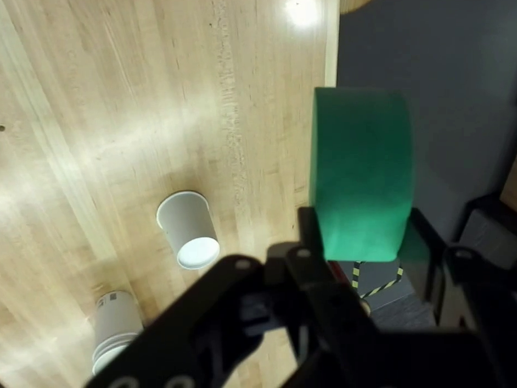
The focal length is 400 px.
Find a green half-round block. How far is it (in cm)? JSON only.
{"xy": [362, 158], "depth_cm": 15.3}
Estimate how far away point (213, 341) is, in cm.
9.6
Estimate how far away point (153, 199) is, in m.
0.592
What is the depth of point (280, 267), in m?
0.125
